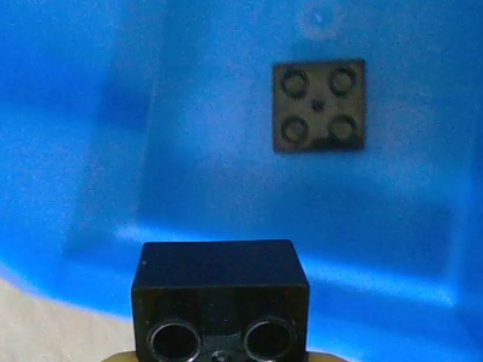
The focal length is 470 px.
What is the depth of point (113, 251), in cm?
16.4
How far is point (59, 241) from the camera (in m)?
0.148
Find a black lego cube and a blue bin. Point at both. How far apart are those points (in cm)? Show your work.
Black lego cube: pixel (221, 330), depth ≈ 8.4 cm
Blue bin: pixel (19, 155), depth ≈ 12.2 cm
Difference in the image plane ≈ 6.3 cm
Depth difference = 12.2 - 8.4 = 3.8 cm
Total distance = √(difference in the image plane² + depth difference²) = √(6.3² + 3.8²) = 7.4 cm
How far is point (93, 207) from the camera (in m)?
0.165
